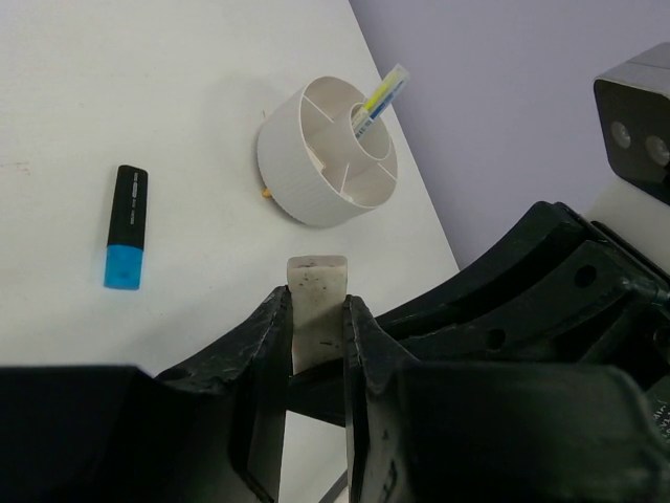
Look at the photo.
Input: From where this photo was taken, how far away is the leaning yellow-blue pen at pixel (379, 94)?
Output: roughly 40.7 cm
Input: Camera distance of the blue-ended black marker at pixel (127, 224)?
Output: roughly 32.7 cm
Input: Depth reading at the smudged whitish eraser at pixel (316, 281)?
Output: roughly 13.9 cm
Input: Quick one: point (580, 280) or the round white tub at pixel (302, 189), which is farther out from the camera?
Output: the round white tub at pixel (302, 189)
